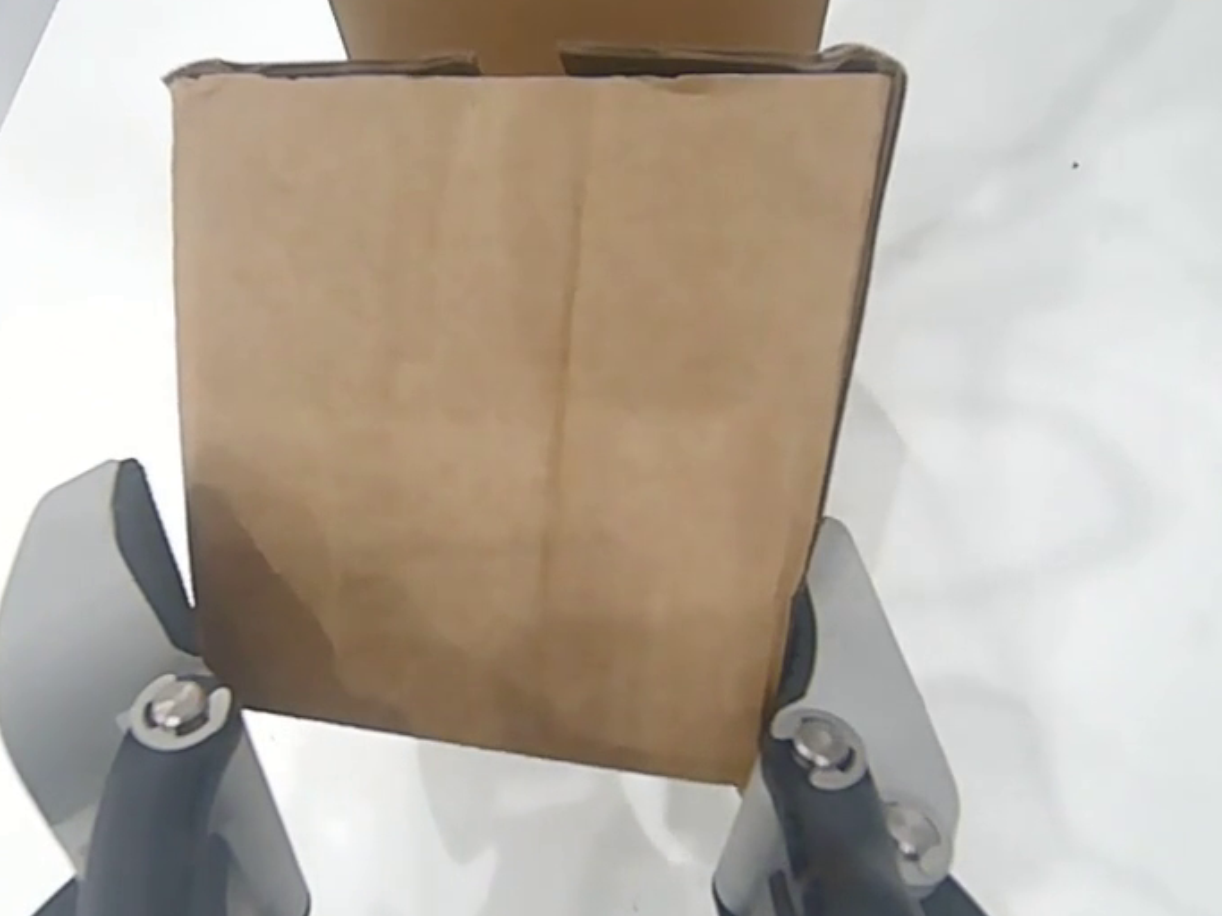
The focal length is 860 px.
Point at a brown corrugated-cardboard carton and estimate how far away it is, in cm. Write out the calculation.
Location: (517, 349)
Edges: (174, 176), (882, 176)
Size in the image = 882 − 174 = 708 px
Physical size ≈ 8.3 cm
Distance from the camera = focal length × physical size / size in the image = 860 × 8.3 / 708 = 10.1 cm
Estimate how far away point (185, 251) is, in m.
0.107
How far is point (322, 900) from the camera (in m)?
0.200
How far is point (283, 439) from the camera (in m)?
0.112
